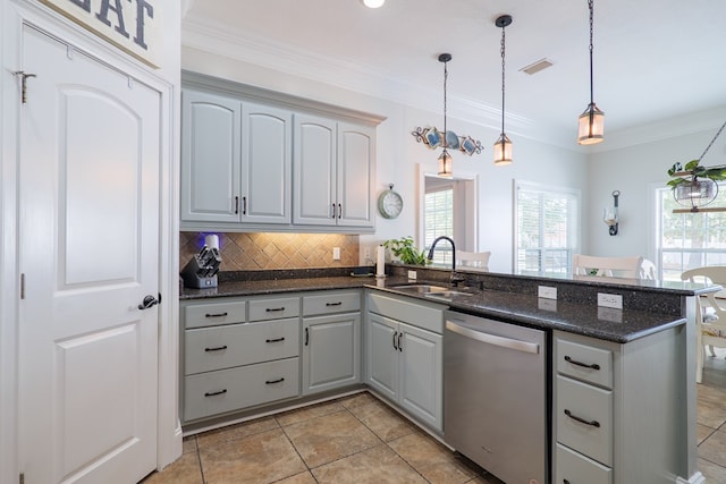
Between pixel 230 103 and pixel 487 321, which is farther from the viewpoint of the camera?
pixel 230 103

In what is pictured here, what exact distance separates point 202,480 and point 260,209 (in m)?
1.75

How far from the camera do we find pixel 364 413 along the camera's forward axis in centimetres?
264

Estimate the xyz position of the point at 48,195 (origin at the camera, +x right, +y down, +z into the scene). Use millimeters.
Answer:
(-1294, -191, 1470)

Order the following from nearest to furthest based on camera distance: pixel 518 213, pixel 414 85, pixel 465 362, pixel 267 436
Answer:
pixel 465 362
pixel 267 436
pixel 414 85
pixel 518 213

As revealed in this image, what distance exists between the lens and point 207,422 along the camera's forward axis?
2377 millimetres

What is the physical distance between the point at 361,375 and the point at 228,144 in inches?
81.6

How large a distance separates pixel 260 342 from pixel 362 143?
6.31ft

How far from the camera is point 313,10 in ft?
8.91

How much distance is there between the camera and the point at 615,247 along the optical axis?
570 centimetres

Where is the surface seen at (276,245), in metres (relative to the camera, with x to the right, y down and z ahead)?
(-0.78, 0.03, 3.22)

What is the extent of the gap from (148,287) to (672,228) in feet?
21.5

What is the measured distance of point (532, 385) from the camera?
1619 millimetres

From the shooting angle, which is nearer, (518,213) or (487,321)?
(487,321)

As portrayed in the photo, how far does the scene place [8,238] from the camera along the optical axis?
1331mm

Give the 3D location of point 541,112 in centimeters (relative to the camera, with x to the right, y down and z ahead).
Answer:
(244, -176, 488)

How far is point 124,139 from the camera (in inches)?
70.1

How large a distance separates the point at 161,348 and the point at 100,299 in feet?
1.53

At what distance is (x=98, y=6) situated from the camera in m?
1.58

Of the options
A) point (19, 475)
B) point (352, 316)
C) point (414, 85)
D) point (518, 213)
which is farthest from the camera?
point (518, 213)

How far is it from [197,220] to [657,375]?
2.72m

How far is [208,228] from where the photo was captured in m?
2.58

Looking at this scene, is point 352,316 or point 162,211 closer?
point 162,211
